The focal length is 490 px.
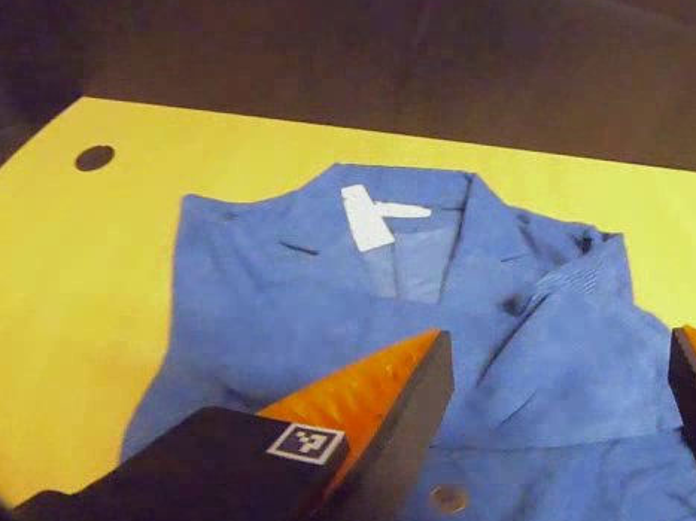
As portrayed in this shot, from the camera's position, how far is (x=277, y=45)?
1.581 ft

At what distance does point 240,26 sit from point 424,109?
244 mm

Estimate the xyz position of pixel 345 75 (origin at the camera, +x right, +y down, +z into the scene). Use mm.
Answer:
(-15, -226, 495)

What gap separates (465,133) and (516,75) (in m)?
0.11

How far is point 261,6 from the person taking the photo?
44.4 centimetres

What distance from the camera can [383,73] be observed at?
0.48m

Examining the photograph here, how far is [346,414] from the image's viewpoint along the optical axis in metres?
0.11

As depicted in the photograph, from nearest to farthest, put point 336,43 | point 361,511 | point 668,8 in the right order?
point 361,511 < point 668,8 < point 336,43

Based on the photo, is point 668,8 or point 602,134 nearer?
point 668,8

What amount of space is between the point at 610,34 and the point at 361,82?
27.7cm

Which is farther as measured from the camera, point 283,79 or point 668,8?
point 283,79

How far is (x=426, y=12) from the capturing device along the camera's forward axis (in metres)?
0.41

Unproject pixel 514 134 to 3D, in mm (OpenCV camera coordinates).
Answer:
(191, -167, 511)

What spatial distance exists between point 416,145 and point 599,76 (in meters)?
0.23

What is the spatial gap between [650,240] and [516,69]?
258 millimetres

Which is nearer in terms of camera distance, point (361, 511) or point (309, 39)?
point (361, 511)

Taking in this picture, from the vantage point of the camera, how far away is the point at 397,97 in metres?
0.51

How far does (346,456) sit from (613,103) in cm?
50.5

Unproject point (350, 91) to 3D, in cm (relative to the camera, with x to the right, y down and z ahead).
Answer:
(-0.6, -21.2, 51.3)

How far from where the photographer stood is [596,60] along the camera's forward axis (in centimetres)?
39.3

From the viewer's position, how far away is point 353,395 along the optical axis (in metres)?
0.12

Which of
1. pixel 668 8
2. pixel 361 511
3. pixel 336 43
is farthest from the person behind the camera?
pixel 336 43

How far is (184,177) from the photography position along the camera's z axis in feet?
1.71
